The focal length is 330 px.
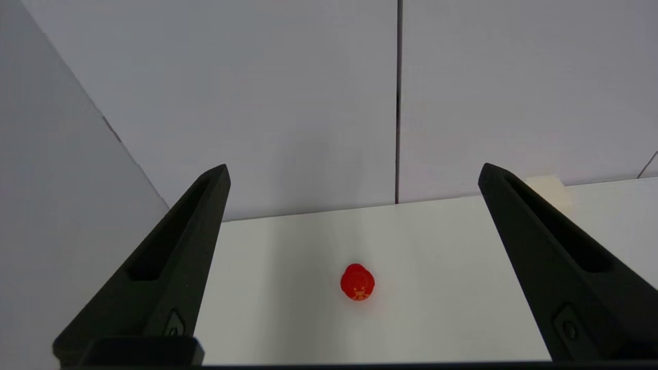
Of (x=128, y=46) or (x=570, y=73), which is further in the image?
(x=570, y=73)

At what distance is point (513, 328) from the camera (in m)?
0.41

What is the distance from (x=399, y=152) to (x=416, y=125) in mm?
51

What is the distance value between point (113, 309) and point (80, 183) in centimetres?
39.7

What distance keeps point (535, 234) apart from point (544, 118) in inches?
18.21

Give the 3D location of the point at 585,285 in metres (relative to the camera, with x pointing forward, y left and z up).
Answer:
(0.071, -0.055, -0.021)

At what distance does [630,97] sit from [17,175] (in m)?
0.72

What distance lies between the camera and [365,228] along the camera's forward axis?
0.55 metres

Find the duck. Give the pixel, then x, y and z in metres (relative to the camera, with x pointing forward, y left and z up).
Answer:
(358, 281), at (0.442, -0.032, -0.123)

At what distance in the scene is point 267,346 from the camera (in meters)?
0.43

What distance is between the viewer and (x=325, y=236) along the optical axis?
55.1cm

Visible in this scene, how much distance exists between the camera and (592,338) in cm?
7.0

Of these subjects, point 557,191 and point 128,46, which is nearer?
point 128,46

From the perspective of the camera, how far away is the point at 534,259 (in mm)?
90

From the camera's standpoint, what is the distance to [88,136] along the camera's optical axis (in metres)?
0.40

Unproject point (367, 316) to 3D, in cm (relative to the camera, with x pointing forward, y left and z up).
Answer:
(44.7, -4.5, -17.1)

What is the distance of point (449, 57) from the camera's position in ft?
1.31

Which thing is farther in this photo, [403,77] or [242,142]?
[242,142]
